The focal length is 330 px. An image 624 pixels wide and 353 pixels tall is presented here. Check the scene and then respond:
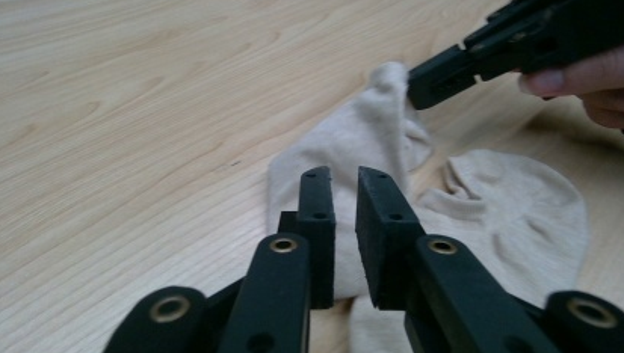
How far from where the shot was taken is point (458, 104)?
25.7 centimetres

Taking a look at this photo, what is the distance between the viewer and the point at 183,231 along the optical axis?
0.584ft

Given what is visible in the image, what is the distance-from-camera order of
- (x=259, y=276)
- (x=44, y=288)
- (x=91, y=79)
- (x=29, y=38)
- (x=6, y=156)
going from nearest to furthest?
(x=259, y=276), (x=44, y=288), (x=6, y=156), (x=91, y=79), (x=29, y=38)

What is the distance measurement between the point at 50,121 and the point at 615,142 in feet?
1.327

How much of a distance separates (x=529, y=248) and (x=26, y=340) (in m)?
0.241

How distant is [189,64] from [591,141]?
0.318 meters

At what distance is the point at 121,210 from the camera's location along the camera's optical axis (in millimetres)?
184

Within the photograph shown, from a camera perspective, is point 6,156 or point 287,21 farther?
point 287,21

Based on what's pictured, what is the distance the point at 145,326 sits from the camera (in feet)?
0.175

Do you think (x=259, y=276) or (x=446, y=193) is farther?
(x=446, y=193)

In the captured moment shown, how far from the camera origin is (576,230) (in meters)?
0.174

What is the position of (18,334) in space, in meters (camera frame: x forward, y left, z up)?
(0.143, 0.129, -0.069)

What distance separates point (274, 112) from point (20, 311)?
17.8cm

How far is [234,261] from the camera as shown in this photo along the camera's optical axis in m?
0.169

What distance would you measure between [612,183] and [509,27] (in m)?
0.129

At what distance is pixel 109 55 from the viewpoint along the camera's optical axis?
28.1 cm

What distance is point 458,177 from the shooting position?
19.2 centimetres

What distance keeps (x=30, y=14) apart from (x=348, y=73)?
0.316 m

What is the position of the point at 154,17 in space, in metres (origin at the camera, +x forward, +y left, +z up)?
(0.326, 0.157, 0.160)

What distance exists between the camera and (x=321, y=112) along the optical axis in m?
0.244

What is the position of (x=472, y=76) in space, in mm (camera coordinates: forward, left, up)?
(189, -93, 58)

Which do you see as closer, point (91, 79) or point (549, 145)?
point (549, 145)

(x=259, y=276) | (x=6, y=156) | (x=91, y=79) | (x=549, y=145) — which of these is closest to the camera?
(x=259, y=276)
